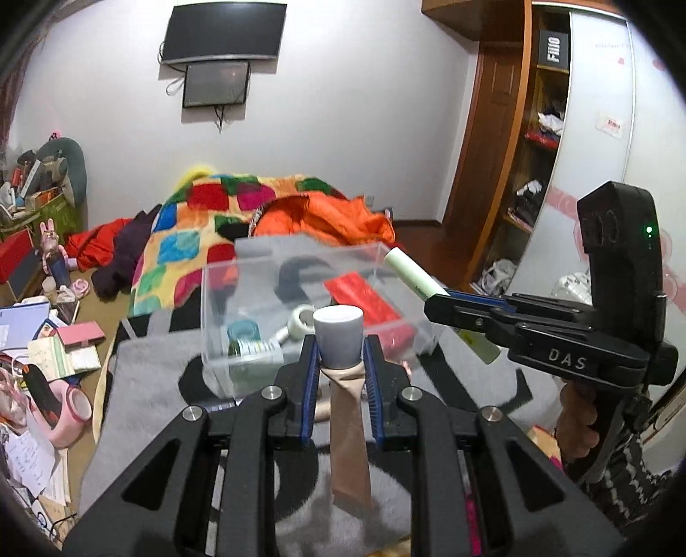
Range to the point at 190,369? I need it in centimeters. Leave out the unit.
24
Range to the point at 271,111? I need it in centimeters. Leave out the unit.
142
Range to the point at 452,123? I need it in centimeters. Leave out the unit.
199
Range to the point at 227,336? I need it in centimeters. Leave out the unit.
28
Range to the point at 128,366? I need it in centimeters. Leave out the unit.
22
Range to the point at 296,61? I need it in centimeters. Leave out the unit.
127
